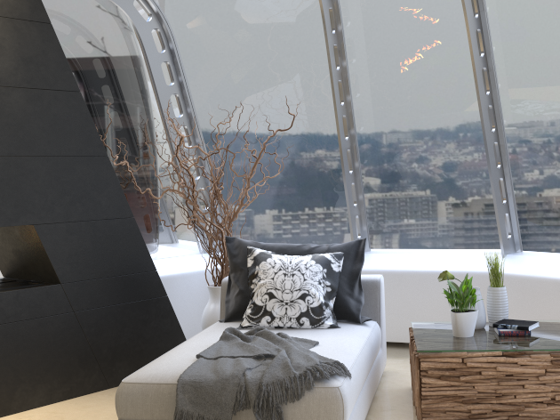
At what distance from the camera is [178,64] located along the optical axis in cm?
704

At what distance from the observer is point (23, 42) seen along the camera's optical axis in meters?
4.98

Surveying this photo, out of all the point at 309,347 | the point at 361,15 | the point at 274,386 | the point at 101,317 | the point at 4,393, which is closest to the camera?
the point at 274,386

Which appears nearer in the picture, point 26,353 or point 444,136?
point 26,353

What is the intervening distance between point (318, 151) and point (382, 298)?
1.77m

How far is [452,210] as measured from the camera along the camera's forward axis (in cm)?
659

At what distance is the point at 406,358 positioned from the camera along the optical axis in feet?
19.9

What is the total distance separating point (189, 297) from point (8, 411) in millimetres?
2123

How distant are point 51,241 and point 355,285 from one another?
2008mm

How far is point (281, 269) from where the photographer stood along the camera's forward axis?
5.11 meters

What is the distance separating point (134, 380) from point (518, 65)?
367cm

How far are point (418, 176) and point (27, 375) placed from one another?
11.2ft

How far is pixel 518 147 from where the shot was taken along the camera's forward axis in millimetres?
6114

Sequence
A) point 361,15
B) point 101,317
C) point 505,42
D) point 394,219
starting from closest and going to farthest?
point 101,317, point 505,42, point 361,15, point 394,219

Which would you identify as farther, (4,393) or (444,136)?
(444,136)

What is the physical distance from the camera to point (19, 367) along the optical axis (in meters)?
4.99

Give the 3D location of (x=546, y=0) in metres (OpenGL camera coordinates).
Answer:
(1.88, 1.48, -5.47)

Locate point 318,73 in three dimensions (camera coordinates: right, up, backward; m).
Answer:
(0.33, 1.15, -6.61)

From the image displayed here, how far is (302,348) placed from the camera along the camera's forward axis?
427 cm

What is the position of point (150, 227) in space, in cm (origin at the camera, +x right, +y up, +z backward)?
(-113, -15, -691)

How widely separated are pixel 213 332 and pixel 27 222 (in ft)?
4.49

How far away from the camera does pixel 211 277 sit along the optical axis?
275 inches

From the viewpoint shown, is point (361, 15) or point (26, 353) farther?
point (361, 15)
